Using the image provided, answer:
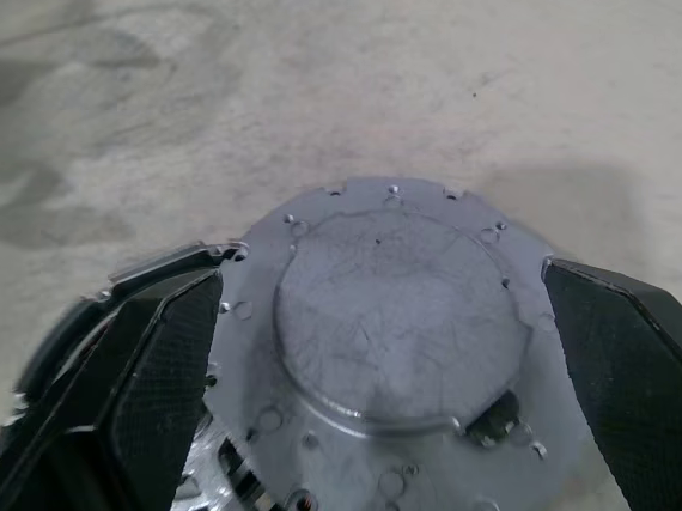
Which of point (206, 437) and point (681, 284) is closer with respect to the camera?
point (206, 437)

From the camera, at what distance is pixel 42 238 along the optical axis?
0.180m

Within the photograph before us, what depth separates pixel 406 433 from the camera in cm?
9.4

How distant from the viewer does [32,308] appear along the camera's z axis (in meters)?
0.165

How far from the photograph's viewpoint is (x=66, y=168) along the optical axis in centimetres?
19.8

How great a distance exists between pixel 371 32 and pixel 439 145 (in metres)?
0.075

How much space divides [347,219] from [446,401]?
5.4cm

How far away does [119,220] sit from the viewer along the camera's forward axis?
0.583 ft

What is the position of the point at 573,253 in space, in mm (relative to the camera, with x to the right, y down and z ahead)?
(70, -1, 141)

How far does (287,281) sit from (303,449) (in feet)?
0.127

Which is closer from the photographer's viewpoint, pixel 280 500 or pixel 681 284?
pixel 280 500

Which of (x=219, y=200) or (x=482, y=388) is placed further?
(x=219, y=200)

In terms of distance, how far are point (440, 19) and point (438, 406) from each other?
176 mm

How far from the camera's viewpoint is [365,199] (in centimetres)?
13.1

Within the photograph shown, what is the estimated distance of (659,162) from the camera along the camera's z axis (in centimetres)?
15.0

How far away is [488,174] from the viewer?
0.526 feet

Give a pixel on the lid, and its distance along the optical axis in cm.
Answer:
(394,327), 10.6 cm

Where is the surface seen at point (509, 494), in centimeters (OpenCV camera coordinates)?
(3.2, 4.6, 9.2)
